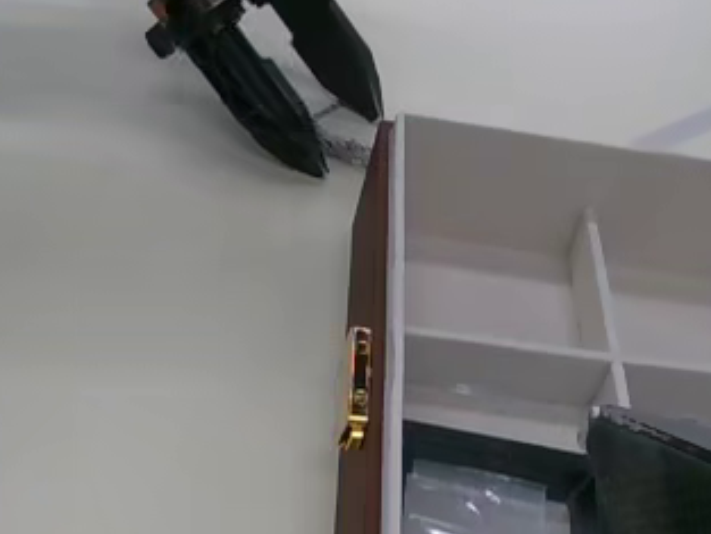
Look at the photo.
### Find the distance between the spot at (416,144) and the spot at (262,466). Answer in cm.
12.8

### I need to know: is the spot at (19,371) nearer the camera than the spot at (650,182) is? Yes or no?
Yes

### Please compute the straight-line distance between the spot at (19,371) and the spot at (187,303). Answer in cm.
6.5

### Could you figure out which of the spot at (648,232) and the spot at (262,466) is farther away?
spot at (648,232)

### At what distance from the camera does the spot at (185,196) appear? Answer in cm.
35.3

